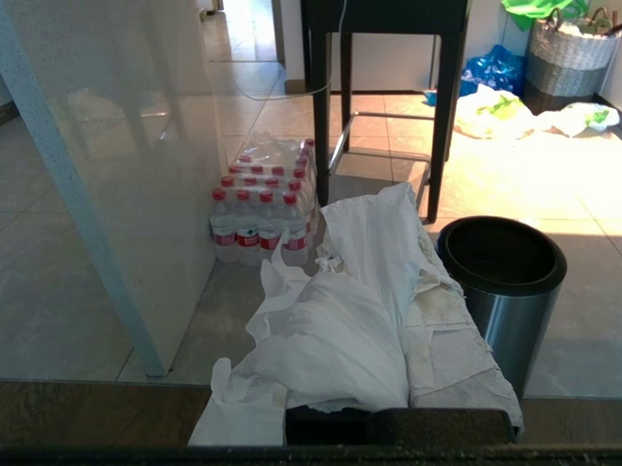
> Compare the depth of point (481, 271) and point (369, 81); which is closer to the camera?
The nearer one is point (481, 271).
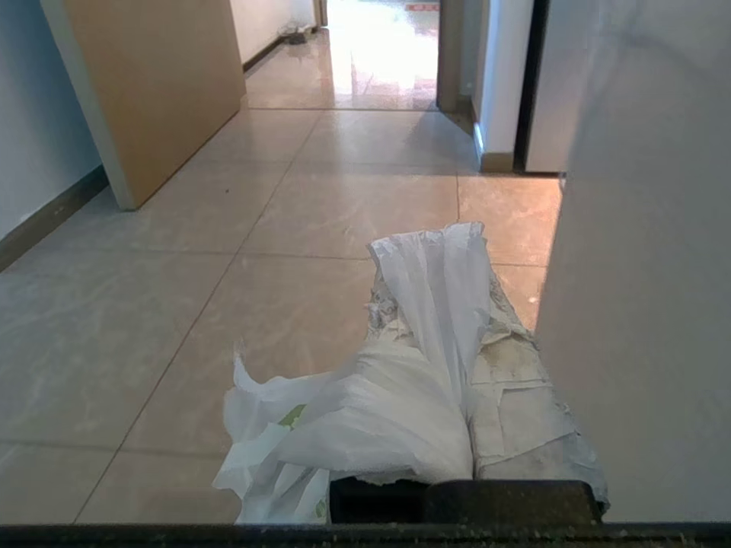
> Compare the depth of point (147, 307) and point (620, 466); which is closer to the camera?
The nearer one is point (620, 466).
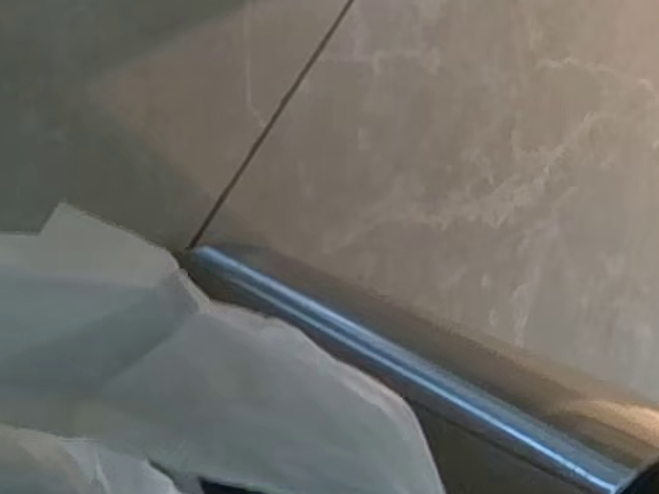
> Compare the depth of point (541, 408) and point (214, 90); which is closer to the camera?
The nearer one is point (541, 408).
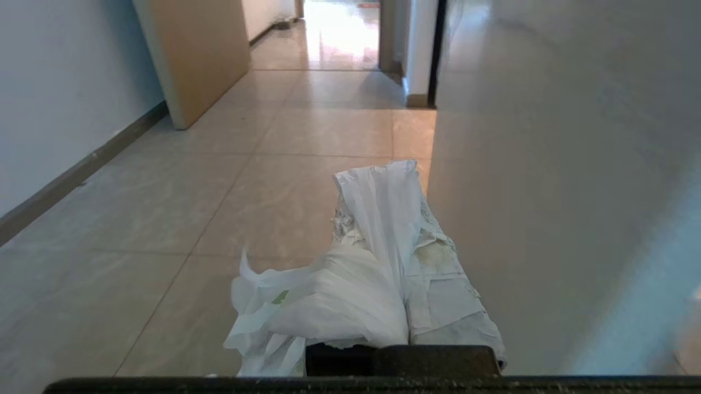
> Compare the depth of point (205, 139) and point (30, 66); which is closer to the camera?
The nearer one is point (30, 66).
